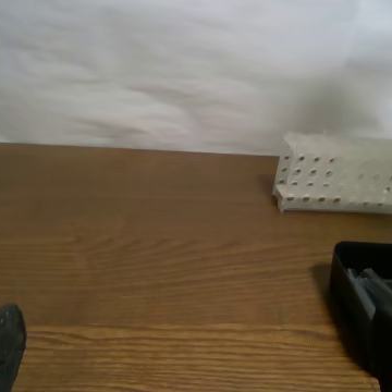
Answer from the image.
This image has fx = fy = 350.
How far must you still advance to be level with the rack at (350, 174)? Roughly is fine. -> 37 centimetres
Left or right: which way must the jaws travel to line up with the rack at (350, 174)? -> right
